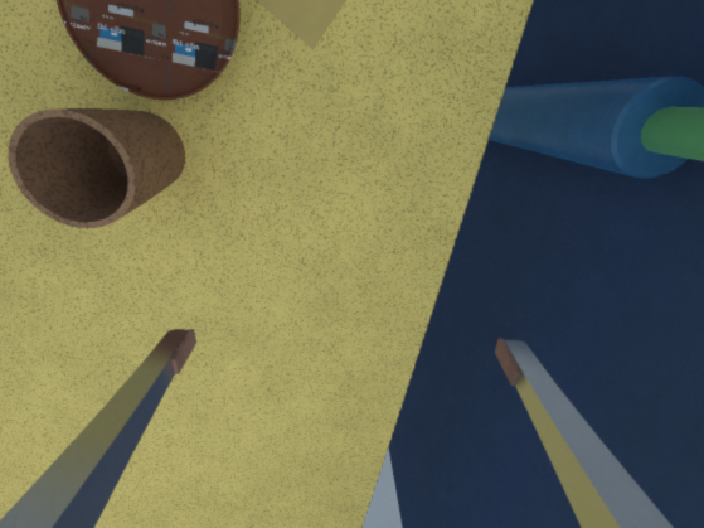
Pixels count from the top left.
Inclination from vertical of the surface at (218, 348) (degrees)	90
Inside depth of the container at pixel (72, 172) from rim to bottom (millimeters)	94
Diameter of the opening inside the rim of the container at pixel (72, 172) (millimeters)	71
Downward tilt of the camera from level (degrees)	63
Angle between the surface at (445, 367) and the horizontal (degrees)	90
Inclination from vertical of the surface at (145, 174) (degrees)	1
